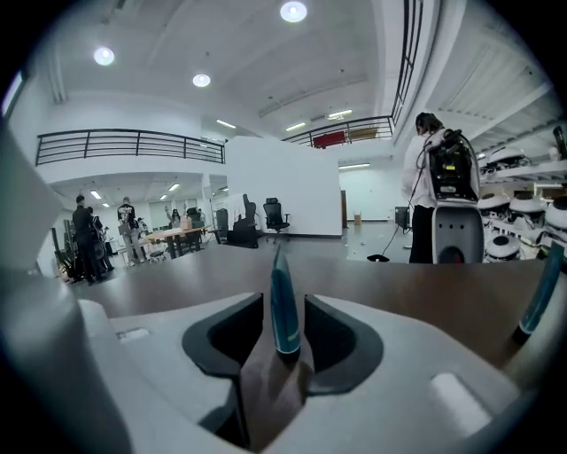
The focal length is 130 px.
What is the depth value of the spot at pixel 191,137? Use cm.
337.1 cm
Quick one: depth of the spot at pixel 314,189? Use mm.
3179 mm
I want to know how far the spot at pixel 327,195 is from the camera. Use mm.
3074 mm
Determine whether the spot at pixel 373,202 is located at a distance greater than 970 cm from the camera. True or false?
false
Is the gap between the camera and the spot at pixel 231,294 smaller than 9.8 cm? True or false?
false
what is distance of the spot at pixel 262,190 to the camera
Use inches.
150.2 in
